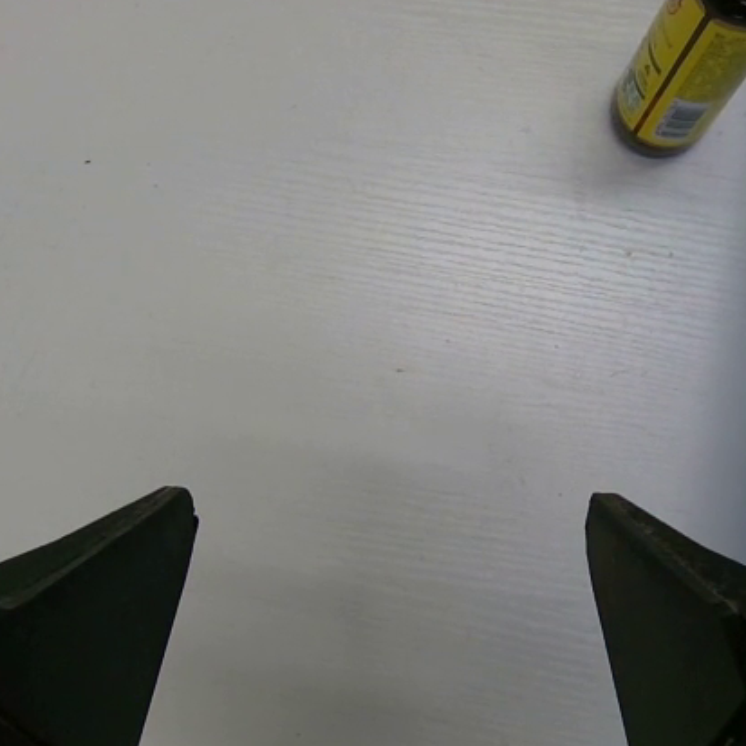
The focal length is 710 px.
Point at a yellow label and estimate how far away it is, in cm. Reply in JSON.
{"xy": [690, 60], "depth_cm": 24.3}
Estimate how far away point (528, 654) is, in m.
0.323
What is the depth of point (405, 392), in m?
0.327
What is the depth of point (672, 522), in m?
0.320
